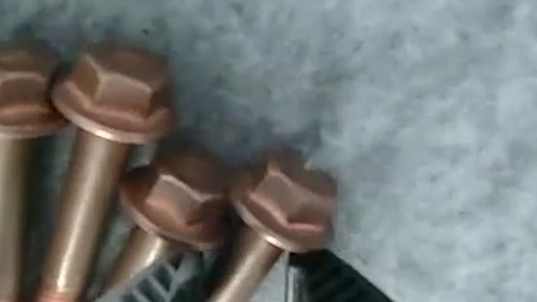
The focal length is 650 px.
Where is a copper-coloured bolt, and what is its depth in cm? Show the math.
Pixel: (173, 197)
Endpoints: (139, 168), (173, 251)
Size in the image = sqrt((173 - 139)^2 + (251 - 168)^2) = 90 px
Physical size ≈ 1.6 cm
Depth = focal length * physical size / size in the image = 650 * 1.6 / 90 = 11.6 cm
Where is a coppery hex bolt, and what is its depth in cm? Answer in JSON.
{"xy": [283, 200], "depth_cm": 11.2}
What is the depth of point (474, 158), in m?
0.114
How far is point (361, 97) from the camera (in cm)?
11.2
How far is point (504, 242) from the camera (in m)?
0.120
